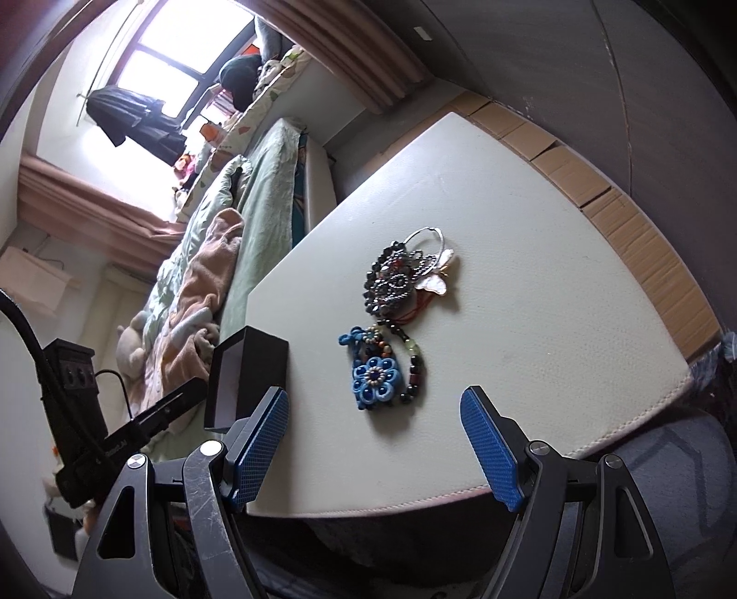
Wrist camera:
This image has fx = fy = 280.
Which has the larger distance to the camera, the spot at pixel (219,476) or the spot at pixel (314,492)? the spot at pixel (314,492)
Determine the distance from the spot at pixel (219,476) to the spot at pixel (314,492). I need it in cm. 19.0 centimeters
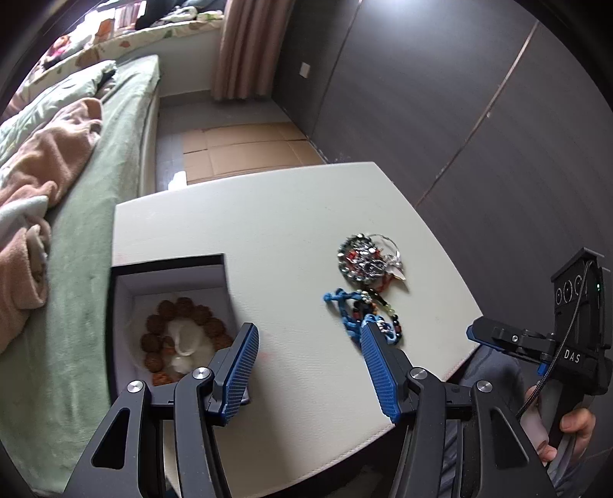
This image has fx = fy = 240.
Which has the larger distance to the camera, the spot at pixel (221,379) or the spot at pixel (105,258)? the spot at pixel (105,258)
Determine the distance from the spot at pixel (404,397) to the spot at pixel (221,379). I need it in cm. 6.5 centimeters
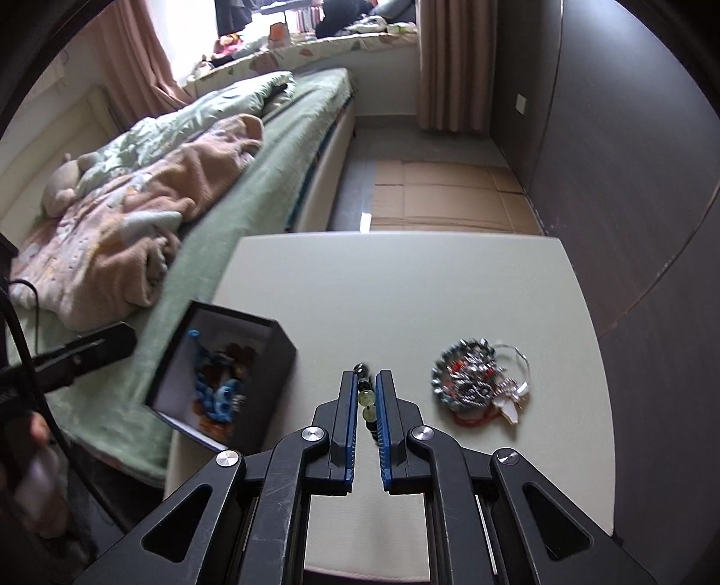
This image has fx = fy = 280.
Which has the larger distance to the camera, the spot at pixel (499,246) or the spot at pixel (231,436)? the spot at pixel (499,246)
Determine the distance from the spot at pixel (540,457) to the spot at pixel (188,410). I need it in cm. 34.4 centimeters
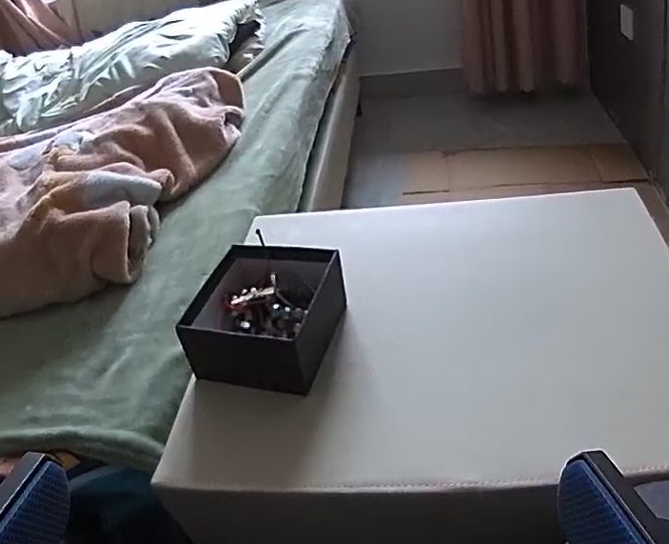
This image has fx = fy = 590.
Which has the larger distance to the camera, the spot at pixel (199,500) or the spot at pixel (277,26)? the spot at pixel (277,26)
Determine the distance from the spot at pixel (99,130) to the spot at pixel (567,155). I need it in cm. 127.9 centimeters
